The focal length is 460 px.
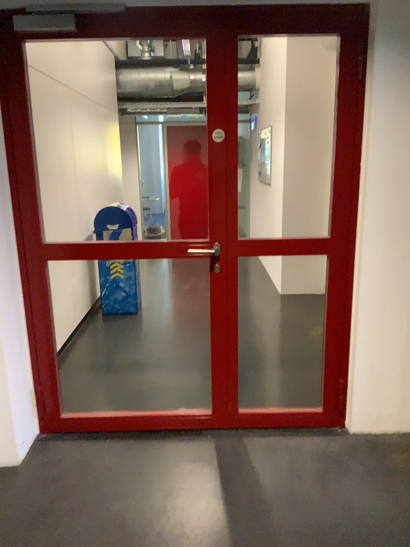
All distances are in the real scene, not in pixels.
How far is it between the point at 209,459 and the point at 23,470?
934 mm

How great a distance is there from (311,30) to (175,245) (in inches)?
47.8

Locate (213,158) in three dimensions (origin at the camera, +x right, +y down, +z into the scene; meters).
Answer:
(0.04, -0.56, 2.23)

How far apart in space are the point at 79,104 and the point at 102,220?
1.09 metres

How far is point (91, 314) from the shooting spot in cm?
449

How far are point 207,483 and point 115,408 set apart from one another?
88cm

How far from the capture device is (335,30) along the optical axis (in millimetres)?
2119

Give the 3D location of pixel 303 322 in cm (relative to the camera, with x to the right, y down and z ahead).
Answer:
(93, 48, 434)

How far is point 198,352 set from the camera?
12.2ft

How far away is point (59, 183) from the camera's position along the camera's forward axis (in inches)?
143

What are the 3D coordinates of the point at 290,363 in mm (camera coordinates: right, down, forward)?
(639, 690, 3445)

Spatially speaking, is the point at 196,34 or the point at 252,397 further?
the point at 252,397

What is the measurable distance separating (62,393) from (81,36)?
2.10m

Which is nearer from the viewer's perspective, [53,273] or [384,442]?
[384,442]

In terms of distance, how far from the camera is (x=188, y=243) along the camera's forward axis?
2.42m

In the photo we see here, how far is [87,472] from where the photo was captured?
2256 millimetres

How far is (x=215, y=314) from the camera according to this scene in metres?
2.44

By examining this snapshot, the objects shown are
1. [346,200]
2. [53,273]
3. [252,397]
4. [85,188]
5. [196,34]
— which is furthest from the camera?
[85,188]

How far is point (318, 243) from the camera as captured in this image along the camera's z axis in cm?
242

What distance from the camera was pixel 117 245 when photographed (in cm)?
237

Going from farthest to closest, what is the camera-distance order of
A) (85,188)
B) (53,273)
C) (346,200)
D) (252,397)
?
(85,188), (53,273), (252,397), (346,200)

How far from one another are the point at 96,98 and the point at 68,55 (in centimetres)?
87

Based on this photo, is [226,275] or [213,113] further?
[226,275]
